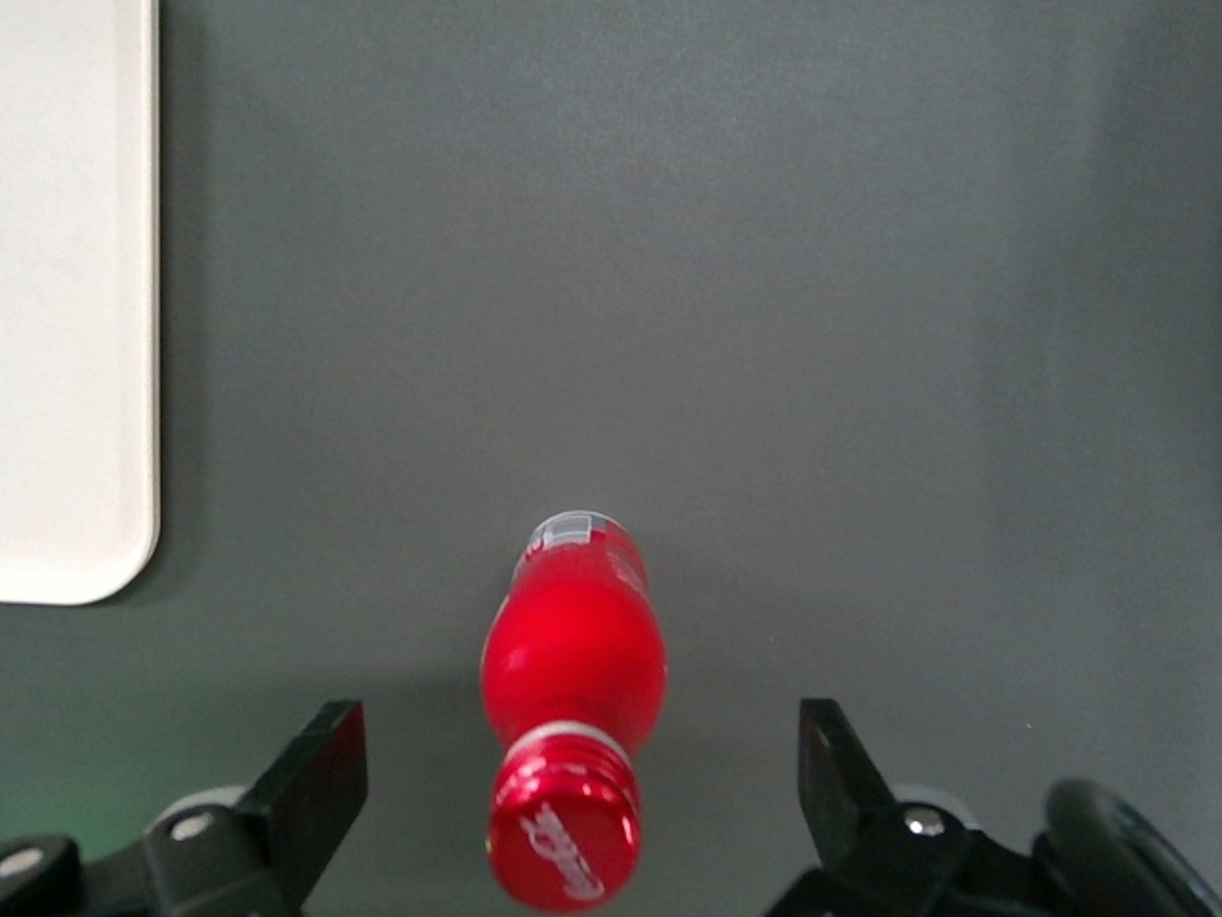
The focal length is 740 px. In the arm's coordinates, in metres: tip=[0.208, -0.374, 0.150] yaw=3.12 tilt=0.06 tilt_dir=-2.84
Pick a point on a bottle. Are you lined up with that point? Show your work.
Bottle: at (575, 654)
Where the gripper would land: (573, 712)
Offset right in the picture: about 0.000 m
Offset up in the picture: about 0.004 m
Picture right, in the arm's axes = (cos(yaw), sin(yaw)) = (cos(3.12), sin(3.12)) = (-1.000, 0.022)
Picture up, in the arm's axes = (-sin(yaw), cos(yaw)) = (-0.022, -1.000)
Move = offset right * picture right + offset up * picture up = 0.000 * (-1.000, 0.022) + 0.004 * (-0.022, -1.000) = (0.000, -0.004) m
Target = tip + move = (0.208, -0.374) + (0.000, -0.004) = (0.208, -0.378) m
Length of the move = sqrt(0.000^2 + (-0.004)^2) = 0.004 m
Lined up (within 0.02 m)? 0.004 < 0.02, so yes
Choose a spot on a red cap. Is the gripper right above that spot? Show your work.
Red cap: at (566, 820)
Where the gripper would land: (573, 712)
Offset right in the picture: about -0.002 m
Offset up in the picture: about -0.012 m
Picture right, in the arm's axes = (cos(yaw), sin(yaw)) = (cos(3.12), sin(3.12)) = (-1.000, 0.022)
Picture up, in the arm's axes = (-sin(yaw), cos(yaw)) = (-0.022, -1.000)
Move = offset right * picture right + offset up * picture up = -0.002 * (-1.000, 0.022) + (-0.012) * (-0.022, -1.000) = (0.002, 0.012) m
Target = tip + move = (0.208, -0.374) + (0.002, 0.012) = (0.210, -0.362) m
Length of the move = sqrt(0.002^2 + 0.012^2) = 0.012 m
Lined up (within 0.02 m)? 0.012 < 0.02, so yes
